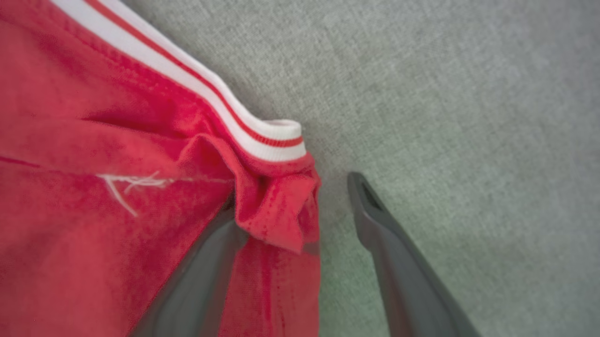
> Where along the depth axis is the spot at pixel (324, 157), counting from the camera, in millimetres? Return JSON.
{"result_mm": 86}
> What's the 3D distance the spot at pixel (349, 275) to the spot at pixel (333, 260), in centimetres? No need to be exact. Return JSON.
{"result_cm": 1}
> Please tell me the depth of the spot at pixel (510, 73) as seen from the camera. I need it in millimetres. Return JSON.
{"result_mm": 81}
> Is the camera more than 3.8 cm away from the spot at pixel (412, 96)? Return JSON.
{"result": true}
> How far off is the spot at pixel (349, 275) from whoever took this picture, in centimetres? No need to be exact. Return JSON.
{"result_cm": 10}
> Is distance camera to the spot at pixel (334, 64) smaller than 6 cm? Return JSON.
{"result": false}
